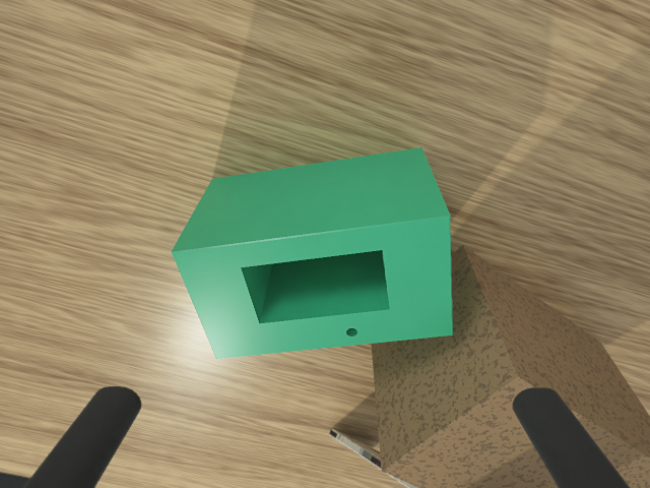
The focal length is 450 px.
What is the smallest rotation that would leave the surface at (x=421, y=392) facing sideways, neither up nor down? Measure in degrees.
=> Roughly 0°.
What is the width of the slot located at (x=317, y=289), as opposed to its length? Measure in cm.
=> Roughly 3.2 centimeters.
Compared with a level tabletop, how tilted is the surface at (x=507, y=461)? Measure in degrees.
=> Roughly 0°.
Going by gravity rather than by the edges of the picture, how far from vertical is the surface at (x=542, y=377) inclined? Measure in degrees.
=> Roughly 0°.
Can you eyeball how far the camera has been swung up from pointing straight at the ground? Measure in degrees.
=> Roughly 33°.
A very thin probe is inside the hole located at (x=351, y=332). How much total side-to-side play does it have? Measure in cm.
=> Roughly 0.5 centimeters.
